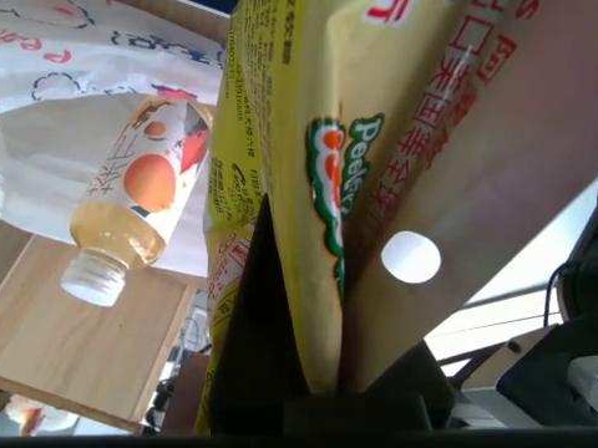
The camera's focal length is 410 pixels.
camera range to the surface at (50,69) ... 23 cm
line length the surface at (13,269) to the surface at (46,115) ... 38 cm
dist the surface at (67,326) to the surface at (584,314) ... 70 cm
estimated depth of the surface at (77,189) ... 35 cm
